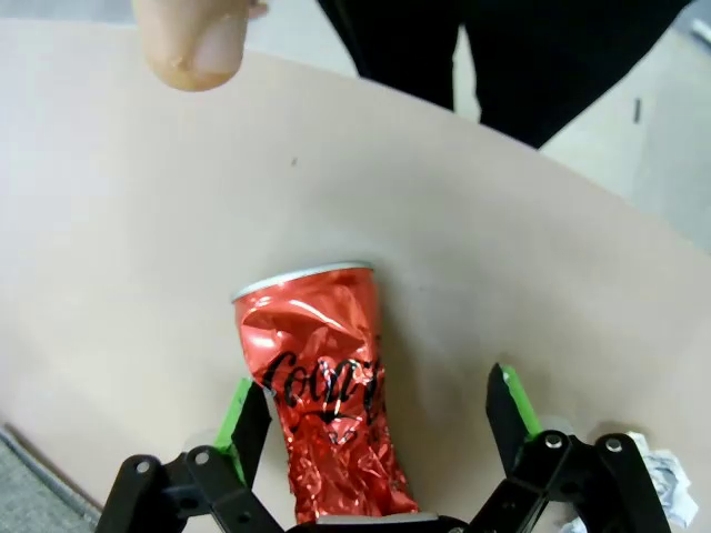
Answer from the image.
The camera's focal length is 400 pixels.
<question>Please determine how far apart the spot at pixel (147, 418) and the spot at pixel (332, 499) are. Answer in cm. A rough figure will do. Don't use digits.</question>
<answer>twelve centimetres</answer>
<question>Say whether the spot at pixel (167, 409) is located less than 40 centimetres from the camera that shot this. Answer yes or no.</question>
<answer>yes</answer>
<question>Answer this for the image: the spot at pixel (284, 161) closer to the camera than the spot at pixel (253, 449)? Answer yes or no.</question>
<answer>no</answer>
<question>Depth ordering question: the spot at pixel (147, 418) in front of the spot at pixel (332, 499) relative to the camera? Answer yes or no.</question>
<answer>no</answer>
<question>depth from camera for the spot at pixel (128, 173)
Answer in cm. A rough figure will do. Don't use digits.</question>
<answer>eighteen centimetres</answer>
